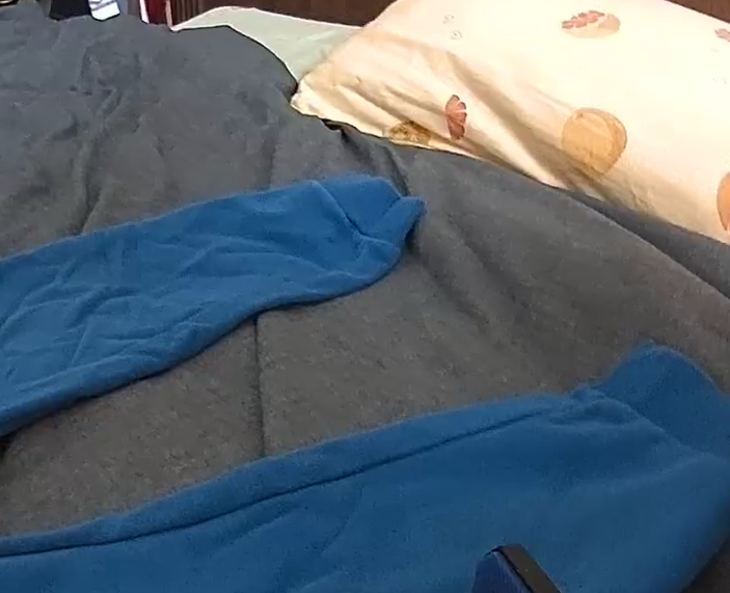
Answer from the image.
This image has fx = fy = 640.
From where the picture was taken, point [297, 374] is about 29 cm away.
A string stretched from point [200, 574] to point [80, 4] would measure 162 cm.
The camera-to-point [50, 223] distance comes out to 42 cm.
